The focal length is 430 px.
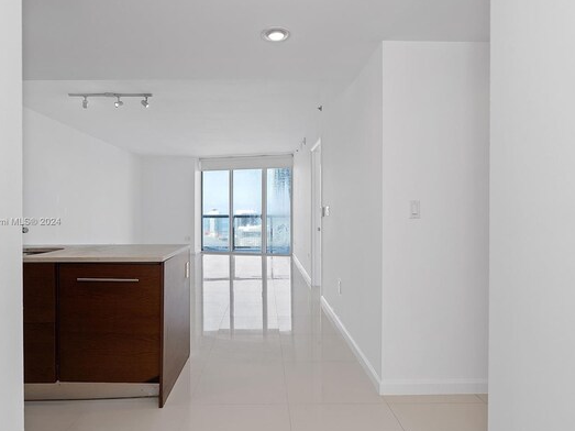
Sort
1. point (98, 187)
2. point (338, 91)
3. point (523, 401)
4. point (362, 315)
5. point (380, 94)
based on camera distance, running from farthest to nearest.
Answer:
1. point (98, 187)
2. point (338, 91)
3. point (362, 315)
4. point (380, 94)
5. point (523, 401)

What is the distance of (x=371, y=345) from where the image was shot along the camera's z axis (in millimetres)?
2926

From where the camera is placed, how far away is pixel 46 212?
604 cm

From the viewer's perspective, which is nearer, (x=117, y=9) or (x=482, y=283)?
(x=117, y=9)

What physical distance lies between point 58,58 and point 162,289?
170 cm

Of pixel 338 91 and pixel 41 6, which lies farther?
pixel 338 91

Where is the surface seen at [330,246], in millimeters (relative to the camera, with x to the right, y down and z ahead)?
(453, 334, 4555)

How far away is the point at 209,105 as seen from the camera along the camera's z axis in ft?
17.7

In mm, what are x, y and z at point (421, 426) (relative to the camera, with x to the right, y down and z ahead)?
(709, 1116, 2273)

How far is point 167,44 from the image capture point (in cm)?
259

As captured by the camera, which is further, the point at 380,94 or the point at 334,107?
the point at 334,107

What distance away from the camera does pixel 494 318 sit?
134cm

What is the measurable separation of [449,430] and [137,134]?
6.77 metres

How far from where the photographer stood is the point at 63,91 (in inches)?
185

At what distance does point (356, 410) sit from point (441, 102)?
1900 millimetres

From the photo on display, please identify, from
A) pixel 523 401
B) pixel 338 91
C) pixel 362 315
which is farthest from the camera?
pixel 338 91

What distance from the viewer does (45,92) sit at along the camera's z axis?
4.71 meters

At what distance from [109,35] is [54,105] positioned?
3416 mm

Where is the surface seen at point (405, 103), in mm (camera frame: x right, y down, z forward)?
(720, -684, 2659)

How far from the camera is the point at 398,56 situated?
266 cm

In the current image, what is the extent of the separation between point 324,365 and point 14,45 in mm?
2775

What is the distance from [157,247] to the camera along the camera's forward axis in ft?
9.59

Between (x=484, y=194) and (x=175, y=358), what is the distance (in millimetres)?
2221
